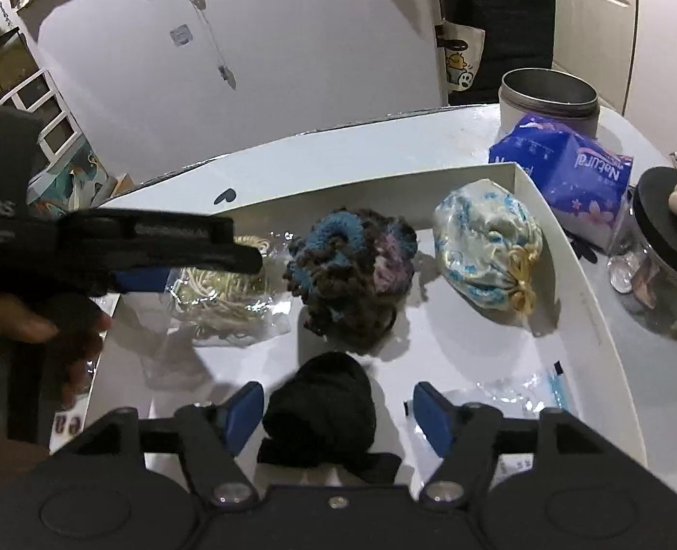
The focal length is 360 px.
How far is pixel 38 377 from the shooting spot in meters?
0.12

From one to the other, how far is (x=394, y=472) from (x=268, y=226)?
0.681ft

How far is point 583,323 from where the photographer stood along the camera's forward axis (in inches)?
6.86

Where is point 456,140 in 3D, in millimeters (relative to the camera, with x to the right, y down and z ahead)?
(127, -148, 361)

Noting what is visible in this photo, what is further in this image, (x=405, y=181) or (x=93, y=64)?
(x=93, y=64)

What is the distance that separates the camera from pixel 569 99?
1.048 ft

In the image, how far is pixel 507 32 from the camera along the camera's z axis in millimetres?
824

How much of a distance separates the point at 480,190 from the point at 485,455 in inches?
7.67

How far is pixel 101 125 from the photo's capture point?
0.94 m

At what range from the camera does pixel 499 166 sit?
0.25 m

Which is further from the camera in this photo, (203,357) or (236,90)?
(236,90)

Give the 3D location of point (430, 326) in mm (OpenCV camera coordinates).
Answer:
(61, 34, 231)

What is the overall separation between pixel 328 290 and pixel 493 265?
0.10m

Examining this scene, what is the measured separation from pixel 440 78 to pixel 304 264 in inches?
38.42

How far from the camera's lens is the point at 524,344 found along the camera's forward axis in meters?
0.21

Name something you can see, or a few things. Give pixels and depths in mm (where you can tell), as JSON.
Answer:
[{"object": "metal tin", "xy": [548, 98]}, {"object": "flat clear packet", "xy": [523, 394]}, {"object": "bead bag", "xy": [217, 297], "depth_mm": 248}, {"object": "blue-brown crochet scrunchie", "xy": [353, 273], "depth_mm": 209}, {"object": "black-lidded glass jar", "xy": [664, 249]}, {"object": "tray", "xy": [572, 273], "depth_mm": 184}]

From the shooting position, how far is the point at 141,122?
0.97 metres

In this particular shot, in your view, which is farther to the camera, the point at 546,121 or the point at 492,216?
the point at 546,121
